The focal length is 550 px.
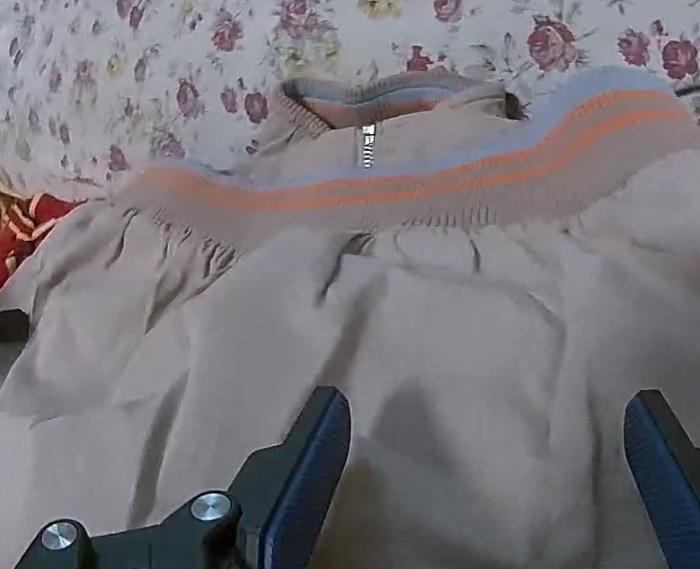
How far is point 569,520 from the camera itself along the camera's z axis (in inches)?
4.47

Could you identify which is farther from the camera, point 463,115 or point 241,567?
point 463,115

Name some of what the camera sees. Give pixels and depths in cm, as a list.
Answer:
- folded beige jacket (435, 358): 16.0 cm

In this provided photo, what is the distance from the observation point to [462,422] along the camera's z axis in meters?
0.141

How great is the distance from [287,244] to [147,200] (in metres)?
0.139

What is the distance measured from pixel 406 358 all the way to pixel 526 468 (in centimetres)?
5.1

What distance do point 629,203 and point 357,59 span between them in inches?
7.81

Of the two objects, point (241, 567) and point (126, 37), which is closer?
point (241, 567)

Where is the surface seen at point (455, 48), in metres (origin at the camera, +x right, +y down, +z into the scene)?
(0.053, -0.129, 0.280)

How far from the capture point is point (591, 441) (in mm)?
125

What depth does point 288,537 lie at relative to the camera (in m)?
0.084

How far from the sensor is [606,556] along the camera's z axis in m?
0.106

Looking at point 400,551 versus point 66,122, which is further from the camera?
point 66,122

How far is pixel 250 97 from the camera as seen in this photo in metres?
0.359

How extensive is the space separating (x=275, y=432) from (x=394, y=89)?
8.28 inches

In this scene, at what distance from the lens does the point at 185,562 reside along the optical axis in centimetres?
7.2

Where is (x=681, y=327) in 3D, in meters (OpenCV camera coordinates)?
(0.092, 0.013, 0.136)

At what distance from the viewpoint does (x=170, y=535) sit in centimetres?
7.8
